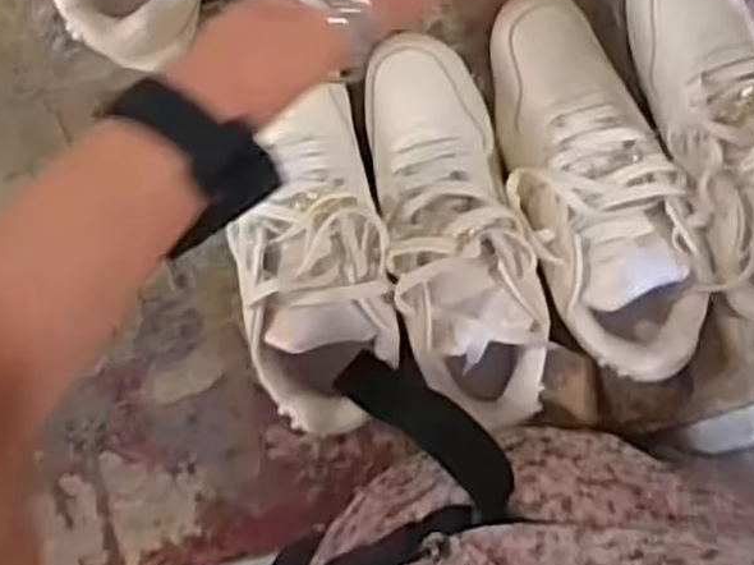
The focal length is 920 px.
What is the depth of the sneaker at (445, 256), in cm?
58.5
